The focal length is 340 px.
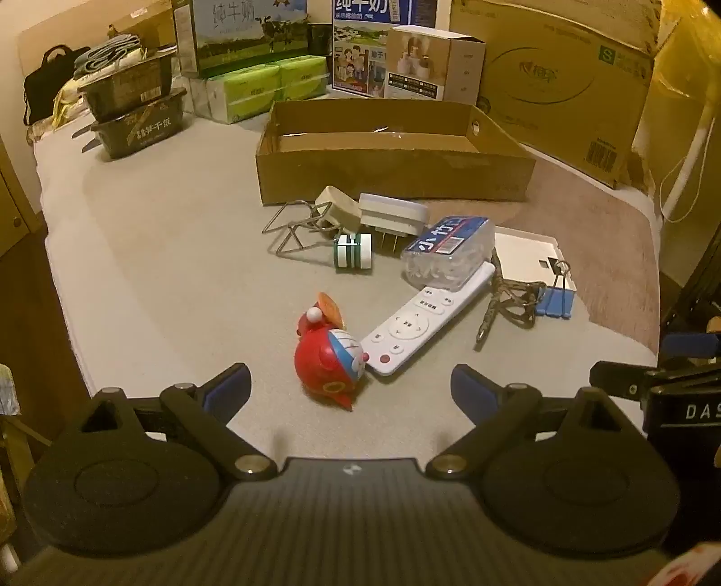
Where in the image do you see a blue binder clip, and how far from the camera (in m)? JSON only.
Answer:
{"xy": [554, 302], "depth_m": 0.270}

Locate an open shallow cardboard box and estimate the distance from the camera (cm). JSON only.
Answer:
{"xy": [392, 173], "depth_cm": 35.4}

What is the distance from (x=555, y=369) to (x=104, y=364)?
375mm

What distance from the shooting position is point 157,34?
0.87 meters

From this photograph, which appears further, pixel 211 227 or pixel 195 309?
pixel 211 227

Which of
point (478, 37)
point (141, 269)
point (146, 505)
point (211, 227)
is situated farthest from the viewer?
point (478, 37)

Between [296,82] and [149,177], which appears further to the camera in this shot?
[296,82]

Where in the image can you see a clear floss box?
(450,252)

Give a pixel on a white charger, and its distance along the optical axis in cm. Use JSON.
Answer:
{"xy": [392, 214], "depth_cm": 28.6}

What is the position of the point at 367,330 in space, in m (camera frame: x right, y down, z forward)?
(0.012, 0.035, 0.259)

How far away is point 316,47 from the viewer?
67.1 cm

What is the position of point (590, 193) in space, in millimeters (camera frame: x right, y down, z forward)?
(396, -152, 437)

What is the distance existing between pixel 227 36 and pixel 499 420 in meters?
0.71

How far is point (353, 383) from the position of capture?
0.668 feet

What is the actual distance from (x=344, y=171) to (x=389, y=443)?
270 mm

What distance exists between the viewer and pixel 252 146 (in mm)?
484

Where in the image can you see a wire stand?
(293, 225)

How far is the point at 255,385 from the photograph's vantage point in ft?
0.73

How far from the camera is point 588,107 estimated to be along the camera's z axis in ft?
1.35

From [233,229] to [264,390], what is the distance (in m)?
0.19

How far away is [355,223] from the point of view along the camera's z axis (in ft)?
1.04

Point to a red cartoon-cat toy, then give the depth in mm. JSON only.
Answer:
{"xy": [328, 360], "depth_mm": 194}

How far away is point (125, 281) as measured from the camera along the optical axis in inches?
11.20
